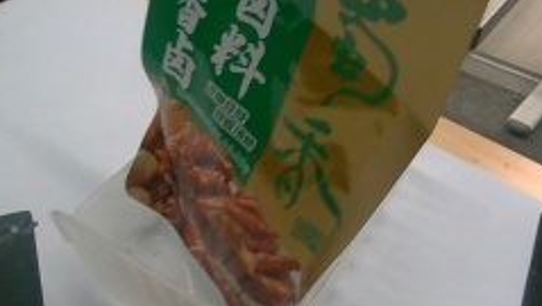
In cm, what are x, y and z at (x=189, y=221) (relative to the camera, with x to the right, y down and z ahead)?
(-4.7, 3.9, 27.9)

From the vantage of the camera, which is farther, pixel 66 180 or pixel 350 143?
pixel 66 180

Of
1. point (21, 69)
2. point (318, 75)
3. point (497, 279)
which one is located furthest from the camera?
point (21, 69)

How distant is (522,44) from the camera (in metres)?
1.729

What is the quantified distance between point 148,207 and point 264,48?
0.157 m

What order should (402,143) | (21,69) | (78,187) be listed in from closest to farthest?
(402,143), (78,187), (21,69)

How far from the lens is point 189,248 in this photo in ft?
0.983

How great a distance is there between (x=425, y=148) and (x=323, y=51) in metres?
0.248

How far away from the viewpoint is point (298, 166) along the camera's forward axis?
0.637ft

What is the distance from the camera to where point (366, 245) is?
324 mm

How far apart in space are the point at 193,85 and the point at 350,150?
0.095m

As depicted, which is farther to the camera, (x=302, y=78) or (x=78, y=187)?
(x=78, y=187)

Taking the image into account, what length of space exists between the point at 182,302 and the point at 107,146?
215 millimetres

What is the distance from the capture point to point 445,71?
0.138 metres

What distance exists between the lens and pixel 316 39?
6.79 inches

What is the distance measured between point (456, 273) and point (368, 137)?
190mm

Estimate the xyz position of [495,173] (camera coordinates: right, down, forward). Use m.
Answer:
(0.179, 0.017, 0.406)

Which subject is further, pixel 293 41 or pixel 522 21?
pixel 522 21

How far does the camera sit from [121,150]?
0.381 m

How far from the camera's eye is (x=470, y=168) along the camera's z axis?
0.381 m

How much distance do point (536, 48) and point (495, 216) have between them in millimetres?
1585

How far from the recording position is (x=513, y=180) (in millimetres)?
401

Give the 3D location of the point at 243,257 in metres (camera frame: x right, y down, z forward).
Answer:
(-0.013, 0.050, 0.234)
